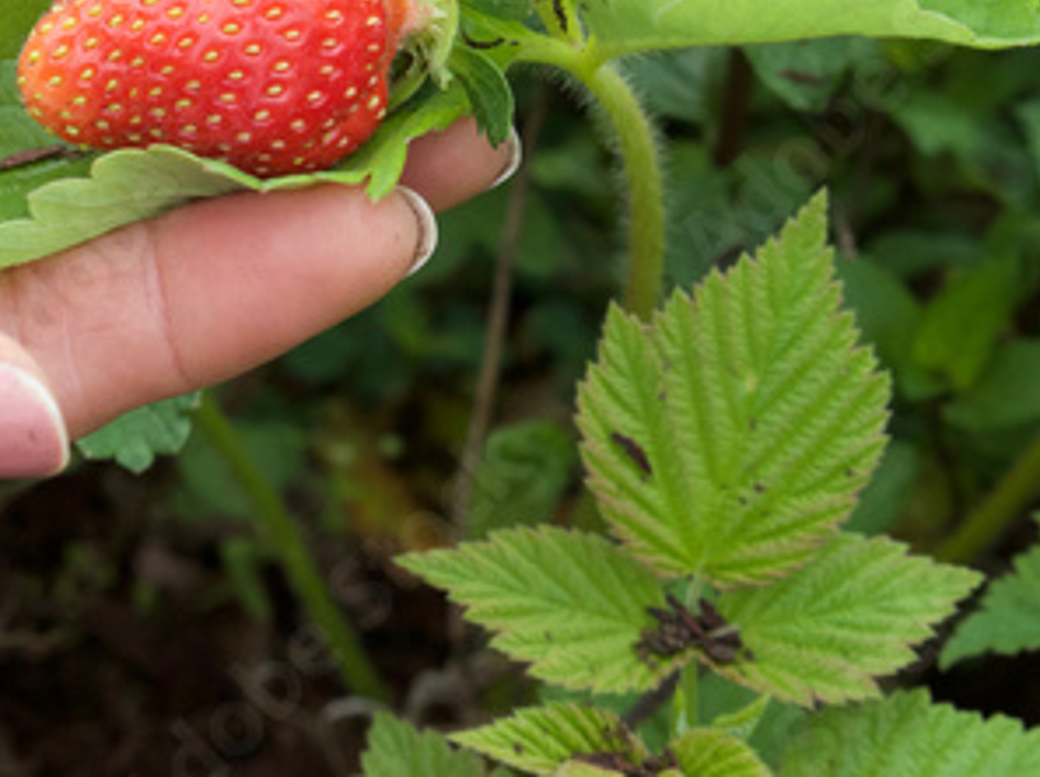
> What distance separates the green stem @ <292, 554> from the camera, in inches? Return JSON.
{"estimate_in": 13}
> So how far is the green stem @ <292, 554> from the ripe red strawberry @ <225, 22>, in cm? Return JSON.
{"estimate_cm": 11}
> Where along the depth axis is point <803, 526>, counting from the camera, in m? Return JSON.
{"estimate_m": 0.24}
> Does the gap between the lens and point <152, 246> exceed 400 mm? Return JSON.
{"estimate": false}
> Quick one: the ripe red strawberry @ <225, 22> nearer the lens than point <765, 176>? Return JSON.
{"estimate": true}
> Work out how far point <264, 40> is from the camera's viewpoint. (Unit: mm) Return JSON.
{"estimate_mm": 231}
